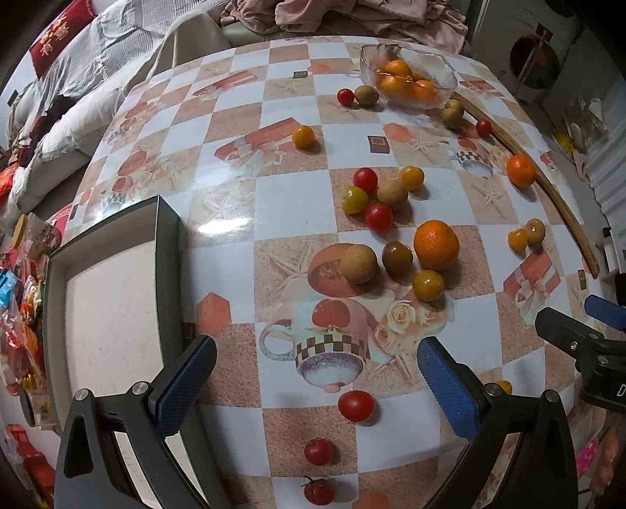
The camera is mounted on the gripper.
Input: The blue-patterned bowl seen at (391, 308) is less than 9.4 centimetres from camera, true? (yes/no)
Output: I can't tell, because I don't see any blue-patterned bowl.
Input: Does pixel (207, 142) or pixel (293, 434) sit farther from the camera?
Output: pixel (207, 142)
